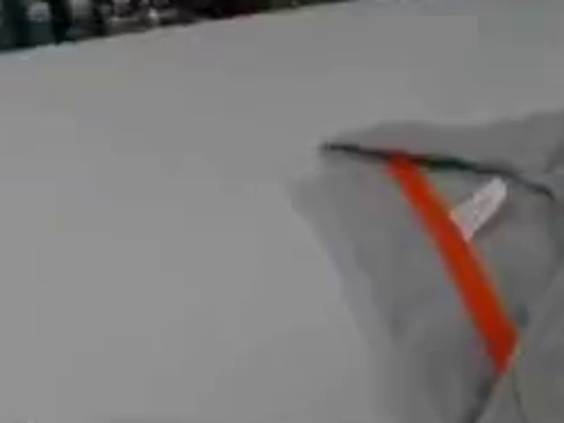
how far away is the spot at pixel <474, 144> from the spot at pixel <424, 87>
Give it in centimetres.
9.2 cm

what depth is the spot at pixel <392, 205> at
Give it in centimetres.
38.8 cm

Which would the camera see as farther away: the spot at pixel <474, 144> or the spot at pixel <176, 385>?
the spot at pixel <474, 144>

The spot at pixel <7, 171> further away than the spot at pixel <424, 87>?
no

Calculate the distance from the spot at pixel <176, 385> to the spot at pixel <167, 158>. Give it in centimetres.
17.3 cm

